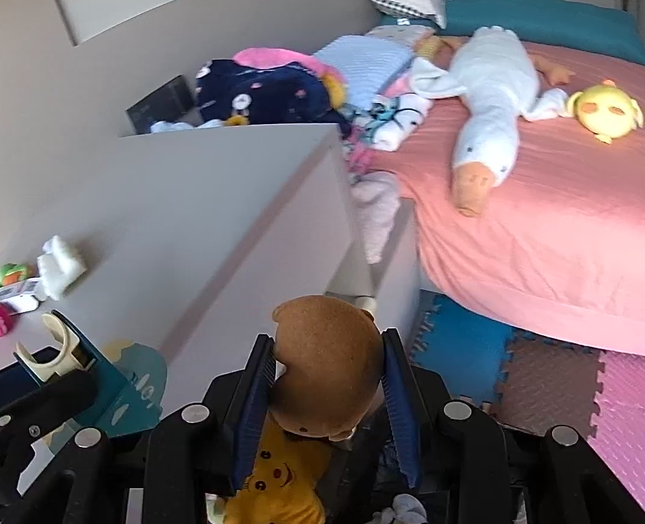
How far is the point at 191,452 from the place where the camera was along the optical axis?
6.5 centimetres

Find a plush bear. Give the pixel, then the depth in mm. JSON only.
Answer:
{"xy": [326, 350], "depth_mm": 101}

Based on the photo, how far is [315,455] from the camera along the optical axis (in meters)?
0.819

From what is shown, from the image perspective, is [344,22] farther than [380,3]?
No

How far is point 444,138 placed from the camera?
31.54 inches

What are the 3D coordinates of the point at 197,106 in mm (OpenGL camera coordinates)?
(-294, 363, -768)

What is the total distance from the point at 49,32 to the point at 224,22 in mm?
476

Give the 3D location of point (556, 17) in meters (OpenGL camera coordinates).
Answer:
(1.080, 1.125, -1.140)

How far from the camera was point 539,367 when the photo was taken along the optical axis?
82.7 centimetres

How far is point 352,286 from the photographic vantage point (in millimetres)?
602

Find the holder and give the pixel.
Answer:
[58, 344]

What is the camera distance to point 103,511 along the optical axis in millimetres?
50

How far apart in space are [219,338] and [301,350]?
0.681 feet

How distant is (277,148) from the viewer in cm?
39.1

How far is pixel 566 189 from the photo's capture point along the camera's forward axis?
62.0cm

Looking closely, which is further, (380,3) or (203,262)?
(380,3)

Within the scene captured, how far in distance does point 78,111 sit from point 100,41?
14.9 centimetres

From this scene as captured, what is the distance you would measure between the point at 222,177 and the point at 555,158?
2.369ft

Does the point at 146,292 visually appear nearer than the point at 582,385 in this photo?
Yes
